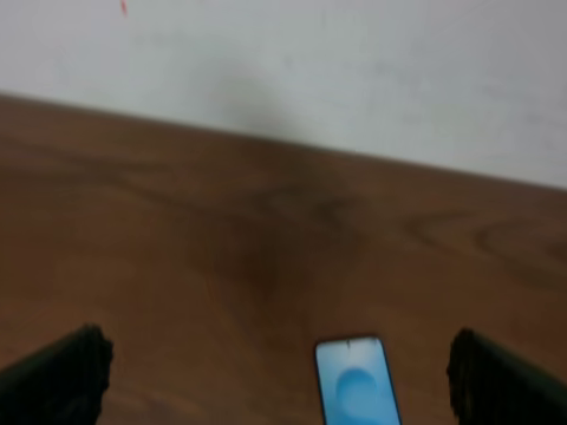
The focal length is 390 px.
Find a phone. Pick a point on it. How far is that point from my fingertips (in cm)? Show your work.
Where the fingertips would meet: at (279, 348), depth: about 9.5 cm
Phone: at (357, 393), depth: about 38.5 cm
Ahead = object depth - fingertip depth = 38.5 - 9.5 = 29.0 cm
Right of the fingertips: about 7.6 cm
Down from the fingertips: about 14.9 cm
Total distance = sqrt(ahead^2 + right^2 + down^2) = sqrt(29.0^2 + 7.6^2 + 14.9^2) = 33.5 cm
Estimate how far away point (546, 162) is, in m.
0.514
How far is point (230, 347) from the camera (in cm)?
40.0
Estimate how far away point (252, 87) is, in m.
0.471
